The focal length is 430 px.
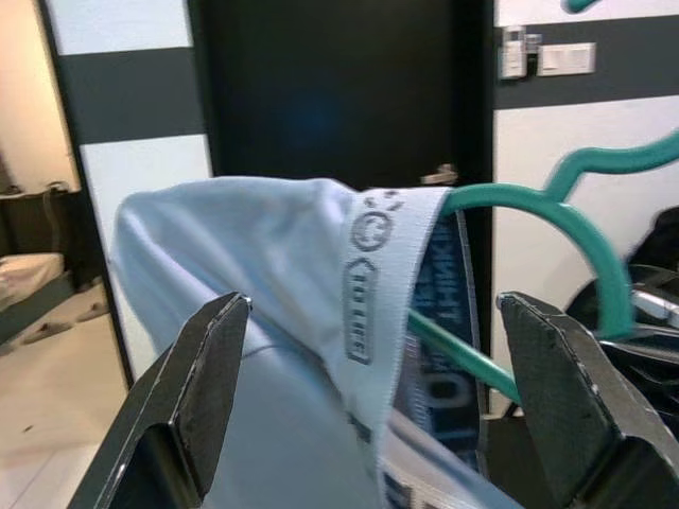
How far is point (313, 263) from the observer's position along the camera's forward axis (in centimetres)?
14.0

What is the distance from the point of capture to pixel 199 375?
77 millimetres

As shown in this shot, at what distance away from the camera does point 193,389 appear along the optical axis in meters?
0.074

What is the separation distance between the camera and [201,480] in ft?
0.251

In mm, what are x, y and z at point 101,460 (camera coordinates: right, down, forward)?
(-38, 32, 66)

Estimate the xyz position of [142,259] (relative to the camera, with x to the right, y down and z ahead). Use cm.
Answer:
(-8.6, 0.3, 18.4)

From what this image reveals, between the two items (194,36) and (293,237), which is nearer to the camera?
(293,237)

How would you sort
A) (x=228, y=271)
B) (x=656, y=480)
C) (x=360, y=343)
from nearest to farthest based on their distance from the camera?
(x=656, y=480) → (x=360, y=343) → (x=228, y=271)

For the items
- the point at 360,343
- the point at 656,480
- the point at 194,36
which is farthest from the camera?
the point at 194,36

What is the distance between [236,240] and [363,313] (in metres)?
0.068

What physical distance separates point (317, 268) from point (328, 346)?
25 mm

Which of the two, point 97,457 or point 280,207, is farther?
point 280,207

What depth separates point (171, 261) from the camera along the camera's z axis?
17.7cm

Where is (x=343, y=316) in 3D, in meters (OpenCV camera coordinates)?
(0.000, 0.019, 0.126)

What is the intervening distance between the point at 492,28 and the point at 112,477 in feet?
4.065

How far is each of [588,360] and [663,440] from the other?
1.6cm

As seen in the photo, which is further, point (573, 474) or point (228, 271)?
point (228, 271)

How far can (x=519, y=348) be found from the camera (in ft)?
0.328

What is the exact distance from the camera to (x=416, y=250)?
11.7 cm

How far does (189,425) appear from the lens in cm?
7.2

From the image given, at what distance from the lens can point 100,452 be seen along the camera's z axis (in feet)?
0.223

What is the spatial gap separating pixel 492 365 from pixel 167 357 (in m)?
0.113

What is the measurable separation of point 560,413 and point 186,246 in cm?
14.6
